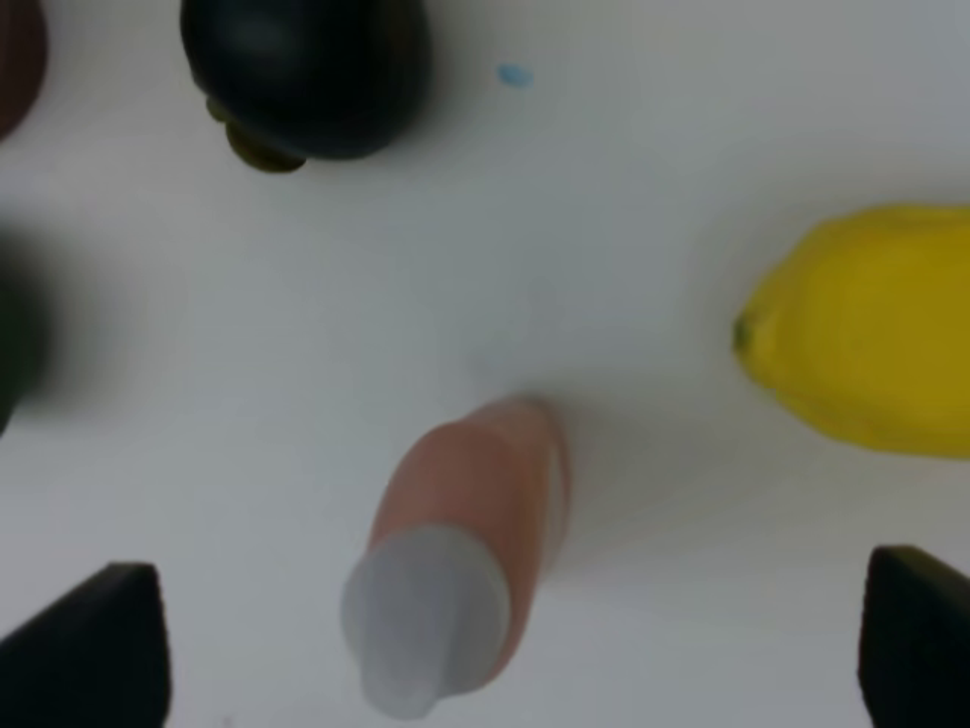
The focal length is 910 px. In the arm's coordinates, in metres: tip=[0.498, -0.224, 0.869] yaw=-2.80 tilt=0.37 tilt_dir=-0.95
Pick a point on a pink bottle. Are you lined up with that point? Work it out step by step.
Pink bottle: pixel (453, 561)
Spot straight below the gripper: (542, 506)
Offset right in the picture ≈ -0.014 m
Offset up in the picture ≈ -0.004 m
Picture right, in the arm's axes = (cos(yaw), sin(yaw)) = (cos(-2.80), sin(-2.80)) = (-0.942, -0.335)
Picture up, in the arm's axes = (-sin(yaw), cos(yaw)) = (0.335, -0.942)
Move = offset right × picture right + offset up × picture up = -0.014 × (-0.942, -0.335) + (-0.004) × (0.335, -0.942) = (0.012, 0.008) m
Target = tip + move = (0.498, -0.224) + (0.012, 0.008) = (0.510, -0.216) m
Length of the move = √(0.012² + 0.008²) = 0.014 m
Lined up (within 0.02 m)? 0.014 < 0.02, so yes
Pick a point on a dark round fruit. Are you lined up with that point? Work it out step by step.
Dark round fruit: pixel (303, 78)
Spot straight below the gripper: (542, 506)
Offset right in the picture ≈ -0.056 m
Offset up in the picture ≈ 0.094 m
Picture right, in the arm's axes = (cos(yaw), sin(yaw)) = (cos(-2.80), sin(-2.80)) = (-0.942, -0.335)
Picture up, in the arm's axes = (-sin(yaw), cos(yaw)) = (0.335, -0.942)
Move = offset right × picture right + offset up × picture up = -0.056 × (-0.942, -0.335) + 0.094 × (0.335, -0.942) = (0.084, -0.070) m
Target = tip + move = (0.498, -0.224) + (0.084, -0.070) = (0.582, -0.294) m
Length of the move = √(0.084² + (-0.070)²) = 0.109 m
Lined up (within 0.02 m)? 0.109 ≥ 0.02, so no
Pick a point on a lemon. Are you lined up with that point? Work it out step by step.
Lemon: pixel (873, 325)
Spot straight below the gripper: (542, 506)
Offset right in the picture ≈ 0.073 m
Offset up in the picture ≈ 0.038 m
Picture right, in the arm's axes = (cos(yaw), sin(yaw)) = (cos(-2.80), sin(-2.80)) = (-0.942, -0.335)
Picture up, in the arm's axes = (-sin(yaw), cos(yaw)) = (0.335, -0.942)
Move = offset right × picture right + offset up × picture up = 0.073 × (-0.942, -0.335) + 0.038 × (0.335, -0.942) = (-0.056, -0.060) m
Target = tip + move = (0.498, -0.224) + (-0.056, -0.060) = (0.442, -0.284) m
Length of the move = √((-0.056)² + (-0.060)²) = 0.082 m
Lined up (within 0.02 m)? 0.082 ≥ 0.02, so no
